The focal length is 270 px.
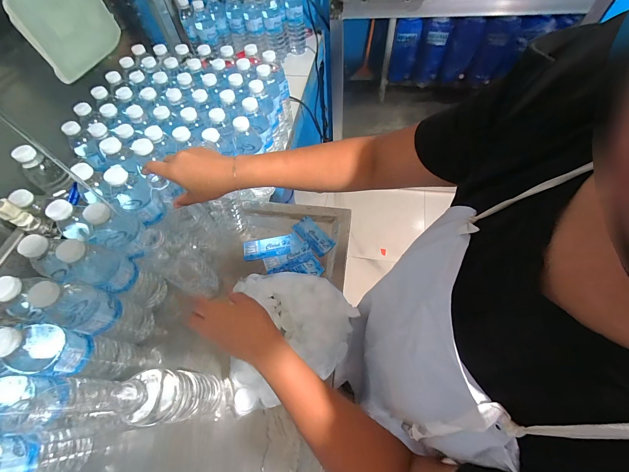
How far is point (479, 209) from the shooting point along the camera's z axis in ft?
0.83

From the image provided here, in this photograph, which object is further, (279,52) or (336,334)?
(279,52)

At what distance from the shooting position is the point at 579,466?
5.42 inches

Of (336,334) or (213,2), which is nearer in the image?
(336,334)

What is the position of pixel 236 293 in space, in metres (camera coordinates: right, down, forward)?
(-0.112, 0.083, 0.393)

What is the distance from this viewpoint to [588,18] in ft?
2.97

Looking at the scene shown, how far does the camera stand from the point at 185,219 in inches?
23.50

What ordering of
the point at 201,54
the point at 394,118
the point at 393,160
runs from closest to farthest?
the point at 393,160 < the point at 201,54 < the point at 394,118

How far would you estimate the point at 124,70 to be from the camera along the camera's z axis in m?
0.70

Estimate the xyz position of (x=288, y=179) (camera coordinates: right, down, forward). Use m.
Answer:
(-0.039, -0.085, 0.407)

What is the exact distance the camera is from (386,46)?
187.6 centimetres

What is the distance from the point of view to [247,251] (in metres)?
0.58

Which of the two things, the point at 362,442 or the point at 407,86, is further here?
the point at 407,86

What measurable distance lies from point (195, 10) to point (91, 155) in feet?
1.99

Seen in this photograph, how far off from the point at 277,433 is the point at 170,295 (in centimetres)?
31.1

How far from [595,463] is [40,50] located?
95.3cm

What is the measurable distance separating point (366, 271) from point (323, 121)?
0.83m

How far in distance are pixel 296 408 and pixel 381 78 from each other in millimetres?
2272

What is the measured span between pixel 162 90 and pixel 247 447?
2.481 ft

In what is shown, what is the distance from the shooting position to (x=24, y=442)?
1.100ft

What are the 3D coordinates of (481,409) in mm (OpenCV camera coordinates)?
(107, 111, 176)

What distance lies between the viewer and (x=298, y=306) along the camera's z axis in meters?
0.44

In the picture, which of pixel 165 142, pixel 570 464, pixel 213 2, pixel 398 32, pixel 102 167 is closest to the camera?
pixel 570 464
